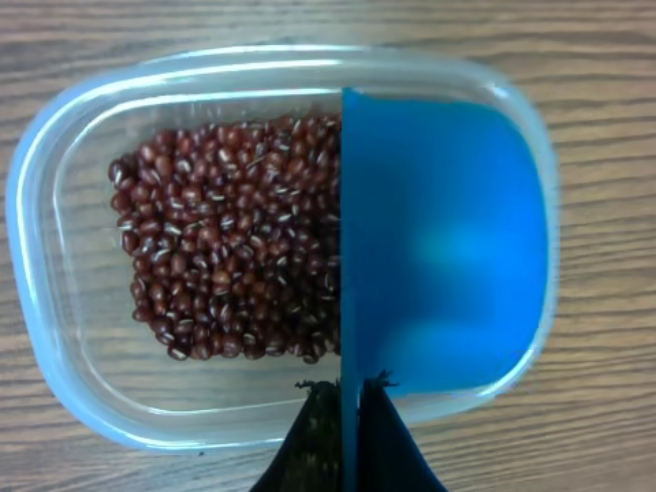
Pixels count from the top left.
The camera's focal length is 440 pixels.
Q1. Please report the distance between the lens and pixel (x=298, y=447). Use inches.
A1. That's 2.6 in.

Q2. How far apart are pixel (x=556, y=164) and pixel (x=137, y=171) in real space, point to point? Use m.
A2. I'd say 0.184 m.

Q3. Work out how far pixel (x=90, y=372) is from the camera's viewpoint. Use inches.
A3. Estimated at 8.1 in.

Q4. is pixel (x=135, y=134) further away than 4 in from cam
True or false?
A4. true

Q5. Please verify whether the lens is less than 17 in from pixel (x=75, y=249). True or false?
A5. true

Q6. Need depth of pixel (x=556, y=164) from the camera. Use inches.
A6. Looks like 8.1 in.

